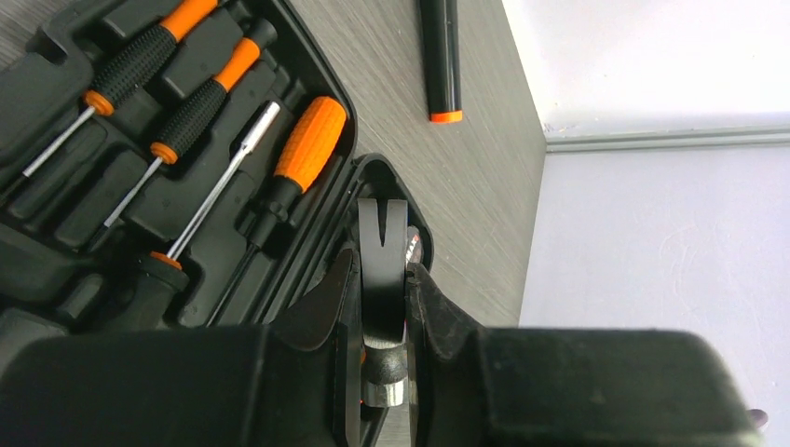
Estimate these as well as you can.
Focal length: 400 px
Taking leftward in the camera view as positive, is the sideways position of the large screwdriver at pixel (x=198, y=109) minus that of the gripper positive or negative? positive
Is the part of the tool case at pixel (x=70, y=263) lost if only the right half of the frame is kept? yes
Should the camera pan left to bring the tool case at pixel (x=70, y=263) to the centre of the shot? yes
